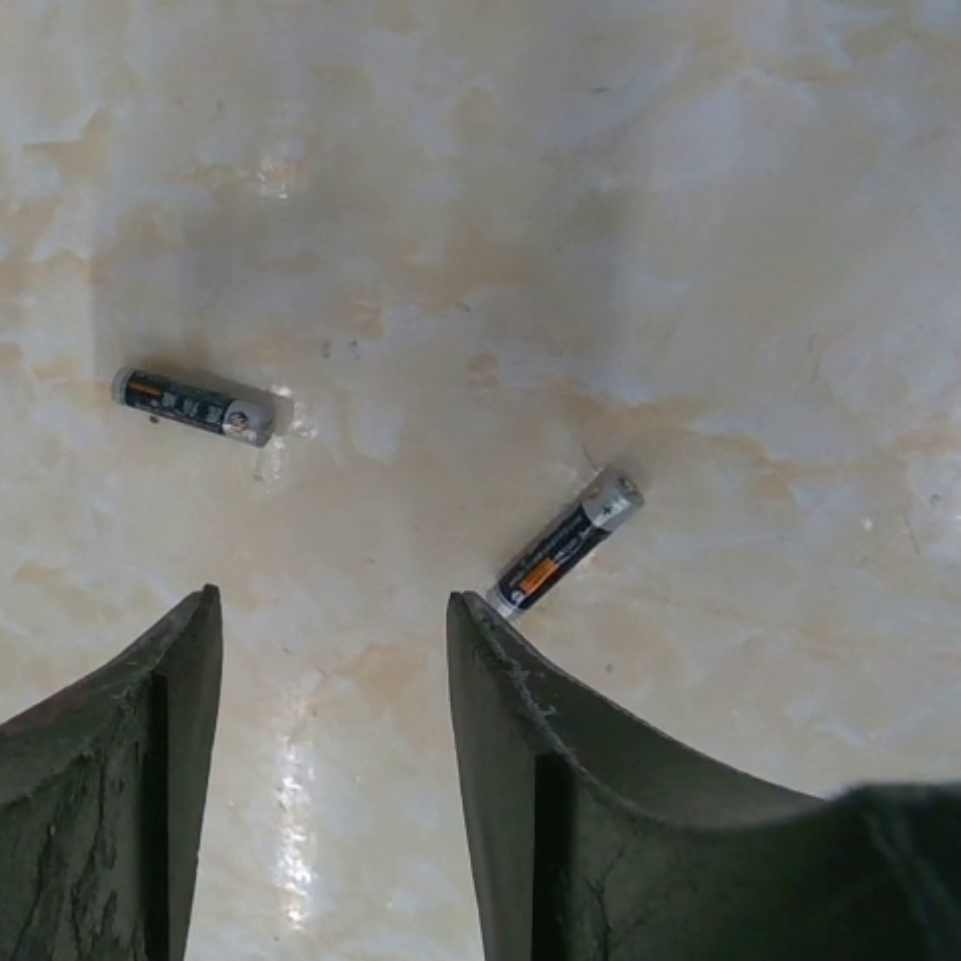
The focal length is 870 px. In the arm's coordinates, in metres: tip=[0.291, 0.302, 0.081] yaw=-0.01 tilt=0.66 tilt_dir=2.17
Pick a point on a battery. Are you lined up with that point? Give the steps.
Battery: at (195, 405)
Going straight down, the gripper lands at: (448, 491)
Gap right in the image ≈ -0.063 m
Gap up in the image ≈ 0.016 m
Image right, in the arm's axes = (cos(yaw), sin(yaw)) = (cos(-0.01), sin(-0.01)) = (1.000, -0.010)
Image up, in the arm's axes = (-sin(yaw), cos(yaw)) = (0.010, 1.000)
Move = gap right × image right + gap up × image up = -0.063 × (1.000, -0.010) + 0.016 × (0.010, 1.000) = (-0.063, 0.017) m
New position = tip + move = (0.291, 0.302) + (-0.063, 0.017) = (0.228, 0.319) m
Length of the move = √((-0.063)² + 0.017²) = 0.065 m
Lined up (within 0.02 m)? 0.065 ≥ 0.02, so no
